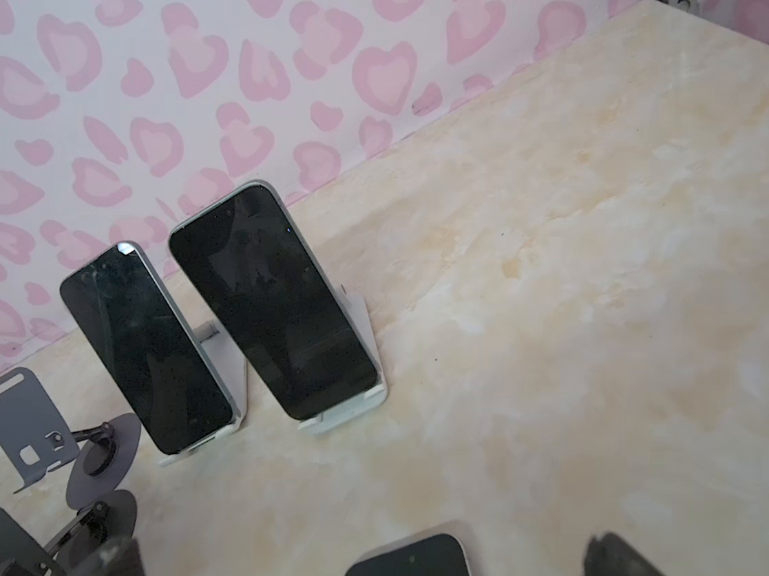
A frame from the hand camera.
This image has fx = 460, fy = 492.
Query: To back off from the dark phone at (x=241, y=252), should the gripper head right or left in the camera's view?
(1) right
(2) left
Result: 1
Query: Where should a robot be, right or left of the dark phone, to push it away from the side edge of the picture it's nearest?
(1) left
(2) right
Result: 1
